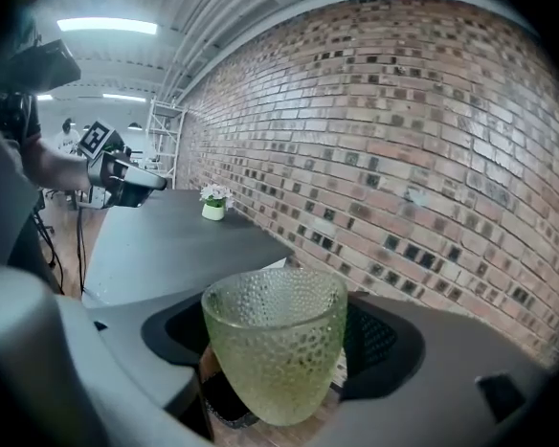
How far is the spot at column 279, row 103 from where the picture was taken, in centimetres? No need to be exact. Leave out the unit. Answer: 67
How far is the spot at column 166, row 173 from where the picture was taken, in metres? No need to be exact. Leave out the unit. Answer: 2.31
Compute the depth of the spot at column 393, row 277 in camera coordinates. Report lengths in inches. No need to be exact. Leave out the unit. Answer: 17
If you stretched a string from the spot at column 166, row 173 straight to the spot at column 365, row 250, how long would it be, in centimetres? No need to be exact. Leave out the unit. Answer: 329
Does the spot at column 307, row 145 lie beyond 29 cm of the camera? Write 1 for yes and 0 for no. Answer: 1
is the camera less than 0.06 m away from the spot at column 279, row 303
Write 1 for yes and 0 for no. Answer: 0
